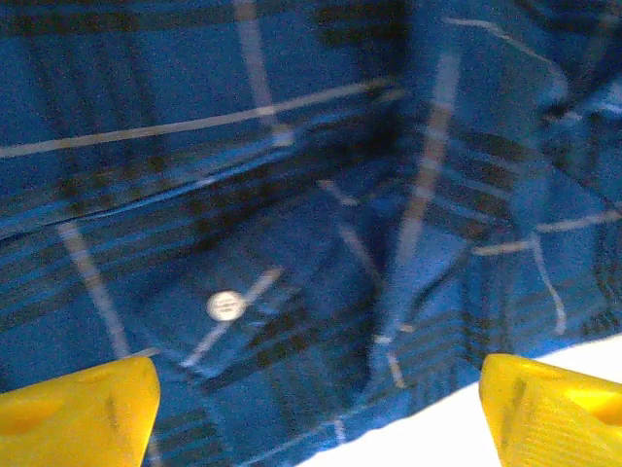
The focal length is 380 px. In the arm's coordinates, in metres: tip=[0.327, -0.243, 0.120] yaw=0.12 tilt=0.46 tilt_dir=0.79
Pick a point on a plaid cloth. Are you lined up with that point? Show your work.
Plaid cloth: at (243, 116)
Going straight down, the gripper lands at: (250, 283)
Gap right in the image ≈ 0.002 m
Gap up in the image ≈ 0.073 m
Image right, in the arm's axes = (cos(yaw), sin(yaw)) = (cos(0.12), sin(0.12)) = (0.993, 0.120)
Image up, in the arm's axes = (-sin(yaw), cos(yaw)) = (-0.120, 0.993)
Move = gap right · image right + gap up · image up = 0.002 · (0.993, 0.120) + 0.073 · (-0.120, 0.993) = (-0.007, 0.073) m
New position = tip + move = (0.327, -0.243) + (-0.007, 0.073) = (0.320, -0.170) m
Length of the move = √((-0.007)² + 0.073²) = 0.073 m
Lined up (within 0.02 m)? 0.073 ≥ 0.02, so no
